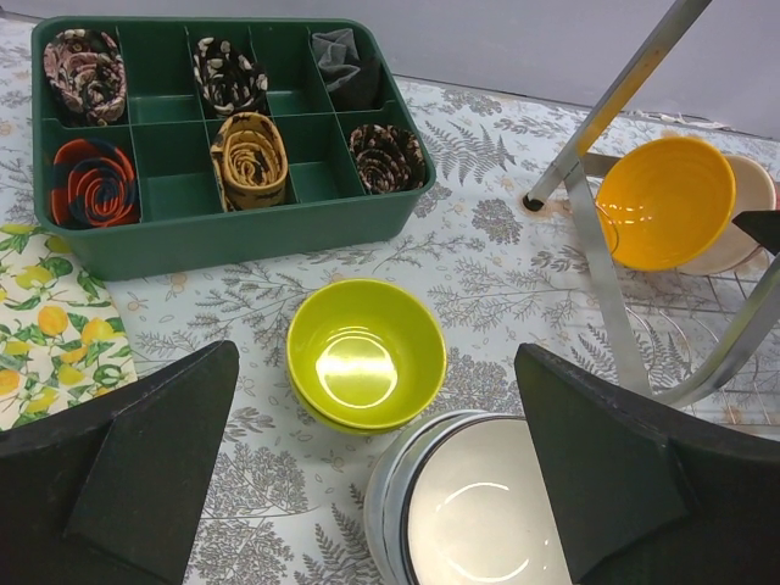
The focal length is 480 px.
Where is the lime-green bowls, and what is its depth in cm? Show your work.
Pixel: (367, 356)
Edge pixels: (366, 279), (366, 433)
Apparent size = 433 - 279 = 154 px
Actual size ≈ 11.2 cm
Distance = focal length * actual size / apparent size = 480 * 11.2 / 154 = 34.9 cm
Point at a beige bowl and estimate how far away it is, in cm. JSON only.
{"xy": [752, 183], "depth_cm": 42.3}
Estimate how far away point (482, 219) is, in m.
0.52
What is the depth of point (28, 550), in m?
0.07
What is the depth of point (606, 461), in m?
0.09
